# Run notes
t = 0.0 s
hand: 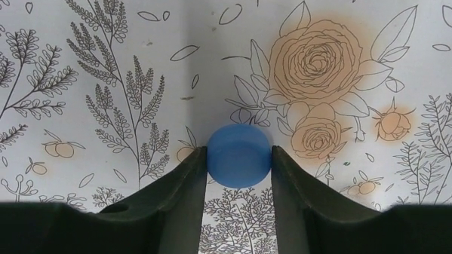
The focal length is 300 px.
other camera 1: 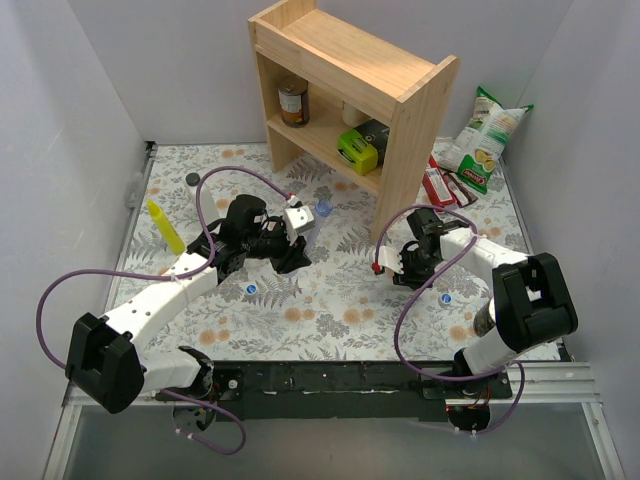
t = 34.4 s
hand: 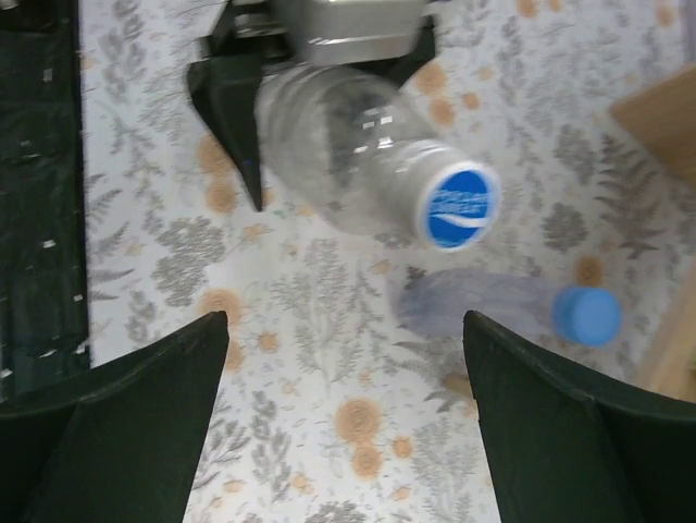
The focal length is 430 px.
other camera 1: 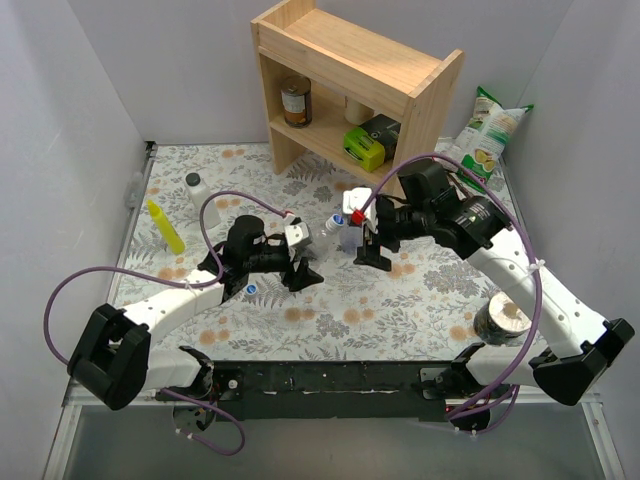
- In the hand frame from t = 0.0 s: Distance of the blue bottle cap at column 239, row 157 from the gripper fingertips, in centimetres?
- I'd put it at 1.2 cm.
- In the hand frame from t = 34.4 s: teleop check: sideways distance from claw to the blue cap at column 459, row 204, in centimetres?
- 3.4 cm right, more or less.
